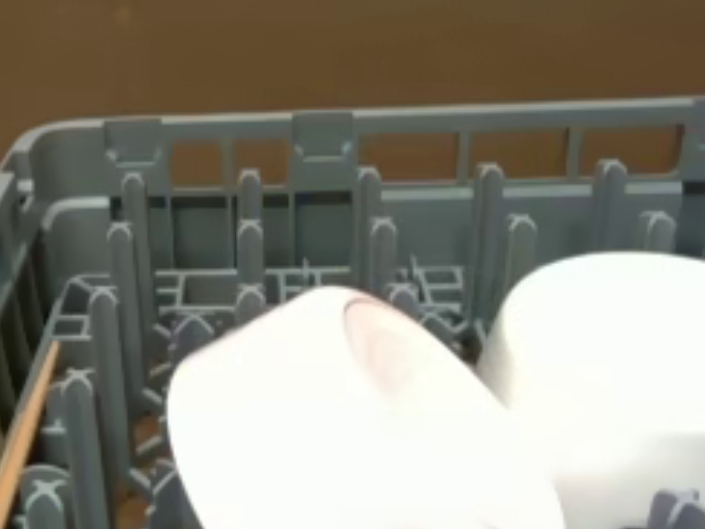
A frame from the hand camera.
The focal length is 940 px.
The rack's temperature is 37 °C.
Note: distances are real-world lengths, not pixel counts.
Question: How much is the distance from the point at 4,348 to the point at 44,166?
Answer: around 4.4 inches

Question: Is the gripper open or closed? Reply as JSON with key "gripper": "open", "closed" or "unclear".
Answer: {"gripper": "unclear"}

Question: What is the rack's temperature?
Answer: 37 °C

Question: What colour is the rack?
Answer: Grey

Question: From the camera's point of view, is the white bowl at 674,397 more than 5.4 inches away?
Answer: yes

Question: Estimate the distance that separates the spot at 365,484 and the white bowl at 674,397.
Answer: around 4.0 inches

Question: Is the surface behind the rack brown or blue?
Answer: Brown

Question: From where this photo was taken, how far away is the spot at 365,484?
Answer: around 8.6 inches

